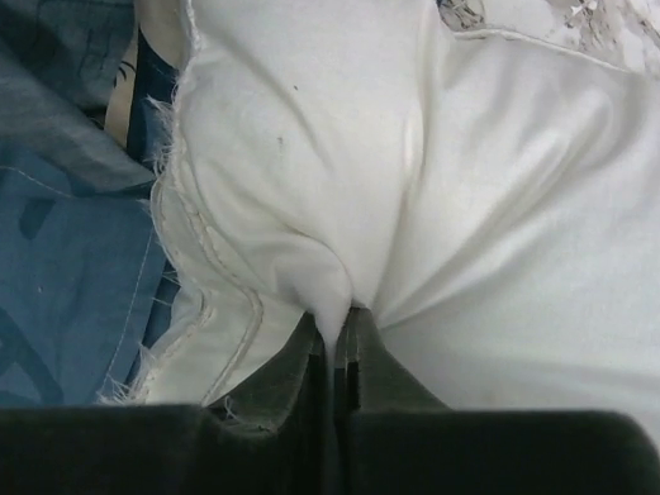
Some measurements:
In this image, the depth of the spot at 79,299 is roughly 218 mm.
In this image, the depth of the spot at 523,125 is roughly 176 mm.
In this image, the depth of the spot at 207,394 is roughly 157 mm.
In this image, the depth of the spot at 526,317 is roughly 180 mm.
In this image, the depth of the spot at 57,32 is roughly 202 mm.
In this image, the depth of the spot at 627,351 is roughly 191 mm.
